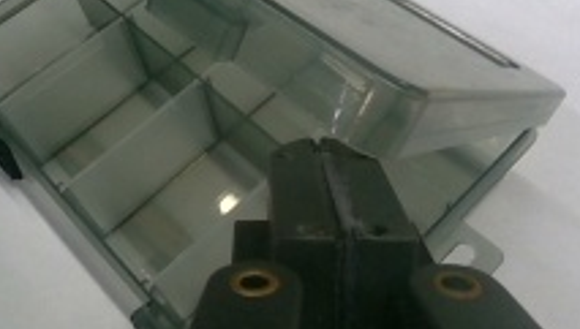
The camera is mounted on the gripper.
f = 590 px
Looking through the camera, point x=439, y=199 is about 18 cm away.
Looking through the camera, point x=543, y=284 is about 21 cm away.
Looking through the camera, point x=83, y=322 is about 21 cm away.
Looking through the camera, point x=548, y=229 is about 22 cm away.
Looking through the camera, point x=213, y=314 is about 7 cm away.
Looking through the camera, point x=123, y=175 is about 21 cm away.
